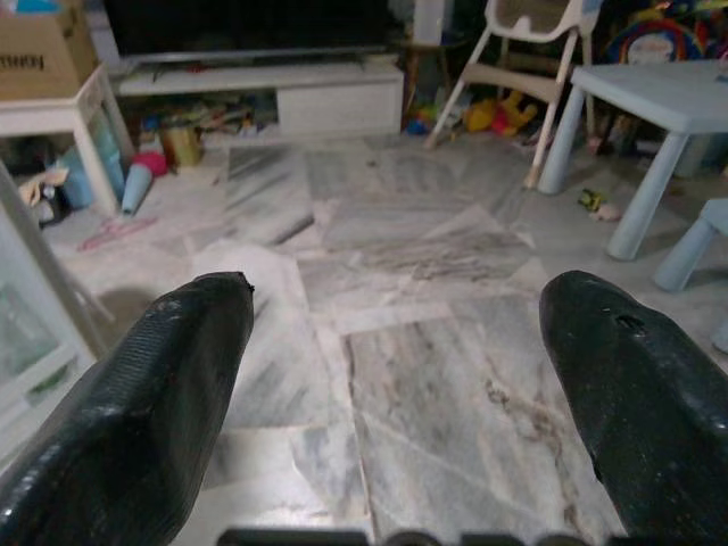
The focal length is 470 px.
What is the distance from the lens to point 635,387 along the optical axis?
0.225ft

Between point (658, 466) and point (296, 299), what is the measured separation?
1.253 m

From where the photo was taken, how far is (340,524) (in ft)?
2.738

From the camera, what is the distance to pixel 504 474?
0.911 m

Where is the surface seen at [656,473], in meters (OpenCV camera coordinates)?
(0.041, 0.028, 0.065)

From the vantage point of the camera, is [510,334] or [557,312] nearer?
[557,312]

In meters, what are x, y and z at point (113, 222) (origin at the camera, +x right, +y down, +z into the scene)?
(-0.874, -0.177, 1.566)

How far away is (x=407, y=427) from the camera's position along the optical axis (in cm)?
98.9

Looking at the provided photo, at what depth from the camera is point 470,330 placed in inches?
47.69

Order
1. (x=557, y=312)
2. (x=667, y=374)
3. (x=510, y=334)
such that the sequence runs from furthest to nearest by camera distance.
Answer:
1. (x=510, y=334)
2. (x=557, y=312)
3. (x=667, y=374)

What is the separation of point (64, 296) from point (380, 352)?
698 millimetres

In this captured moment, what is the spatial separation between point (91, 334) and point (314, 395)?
488mm

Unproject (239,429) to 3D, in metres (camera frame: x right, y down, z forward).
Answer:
(-0.274, 0.331, 0.975)

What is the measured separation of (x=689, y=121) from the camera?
1.214 m

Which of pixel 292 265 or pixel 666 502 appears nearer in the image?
pixel 666 502

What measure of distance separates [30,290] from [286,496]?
56.2 cm

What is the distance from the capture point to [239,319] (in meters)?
0.090

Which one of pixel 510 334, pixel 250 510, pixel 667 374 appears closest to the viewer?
pixel 667 374

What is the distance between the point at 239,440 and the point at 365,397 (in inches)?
11.24

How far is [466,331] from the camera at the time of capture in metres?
1.207

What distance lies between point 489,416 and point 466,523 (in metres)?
0.240

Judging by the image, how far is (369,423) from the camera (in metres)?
0.995
